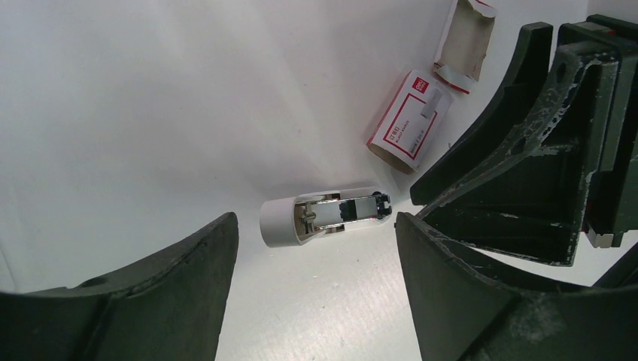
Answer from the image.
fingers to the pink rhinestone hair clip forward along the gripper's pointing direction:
Pink rhinestone hair clip not found.
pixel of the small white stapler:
[327, 218]
